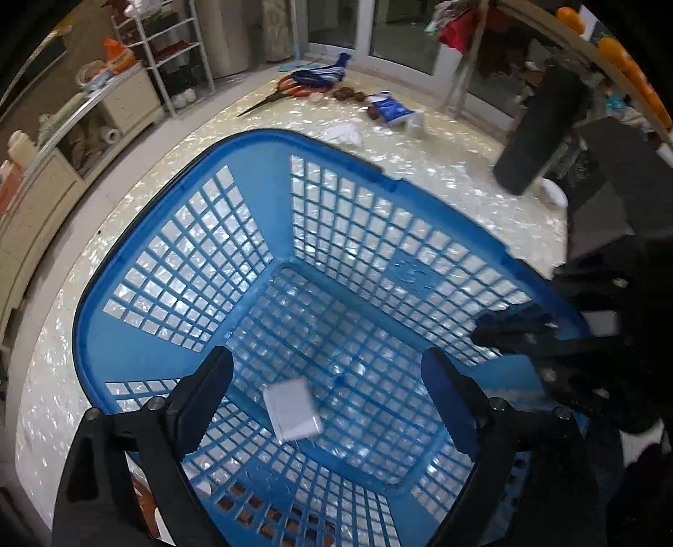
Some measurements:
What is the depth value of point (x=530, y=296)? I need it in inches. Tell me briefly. I'd estimate 4.2 inches.
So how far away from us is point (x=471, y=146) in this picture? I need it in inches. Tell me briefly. 13.1 inches.
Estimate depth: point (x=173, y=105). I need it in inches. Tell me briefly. It's 40.3 inches away.
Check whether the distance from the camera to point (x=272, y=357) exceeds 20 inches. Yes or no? no
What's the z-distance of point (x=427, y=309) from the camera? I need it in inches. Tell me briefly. Around 7.3 inches.
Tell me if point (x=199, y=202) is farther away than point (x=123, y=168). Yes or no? no
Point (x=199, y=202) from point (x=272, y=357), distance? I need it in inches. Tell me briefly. Around 5.6 inches, point to point.
